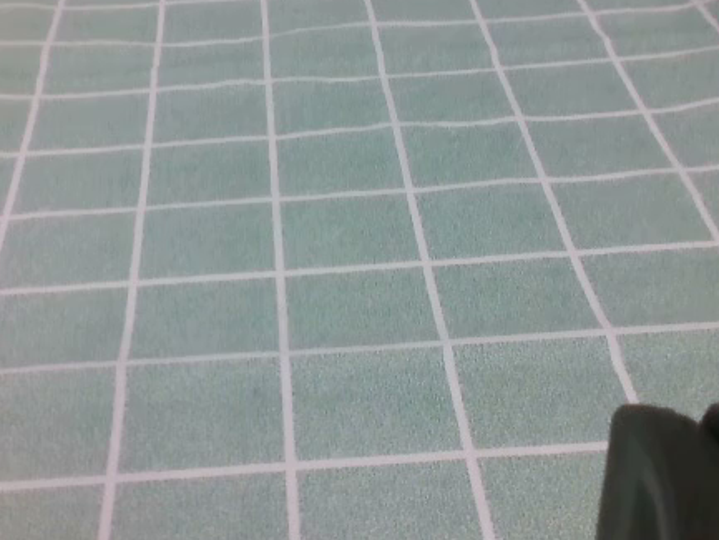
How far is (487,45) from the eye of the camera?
1.406 feet

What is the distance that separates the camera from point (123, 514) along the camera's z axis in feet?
0.83

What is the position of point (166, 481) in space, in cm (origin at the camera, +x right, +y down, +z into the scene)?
(-5.0, 5.5, 26.1)

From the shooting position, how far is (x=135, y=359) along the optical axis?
0.29 meters

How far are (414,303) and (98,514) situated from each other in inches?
4.48

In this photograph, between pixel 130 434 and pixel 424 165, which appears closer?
pixel 130 434

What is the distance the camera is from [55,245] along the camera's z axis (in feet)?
1.10

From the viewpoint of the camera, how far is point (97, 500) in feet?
0.84

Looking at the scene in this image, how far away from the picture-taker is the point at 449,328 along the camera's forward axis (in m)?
0.30

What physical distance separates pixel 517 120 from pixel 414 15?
9.4cm

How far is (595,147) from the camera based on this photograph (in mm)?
371

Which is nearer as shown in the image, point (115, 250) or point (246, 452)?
point (246, 452)

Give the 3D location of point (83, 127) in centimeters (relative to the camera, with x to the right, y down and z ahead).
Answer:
(-10.8, -5.6, 38.9)

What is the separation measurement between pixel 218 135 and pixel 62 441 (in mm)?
152

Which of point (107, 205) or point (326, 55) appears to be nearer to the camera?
point (107, 205)

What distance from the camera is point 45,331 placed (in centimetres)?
30.4

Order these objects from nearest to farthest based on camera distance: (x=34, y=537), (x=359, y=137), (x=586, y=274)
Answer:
(x=34, y=537) < (x=586, y=274) < (x=359, y=137)

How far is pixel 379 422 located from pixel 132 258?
10.7 centimetres

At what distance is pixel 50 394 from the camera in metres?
0.28

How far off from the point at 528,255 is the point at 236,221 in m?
0.10

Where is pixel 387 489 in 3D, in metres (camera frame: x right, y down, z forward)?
(0.007, 0.056, 0.259)

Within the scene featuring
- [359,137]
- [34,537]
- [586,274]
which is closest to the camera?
[34,537]

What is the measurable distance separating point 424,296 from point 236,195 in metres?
0.08
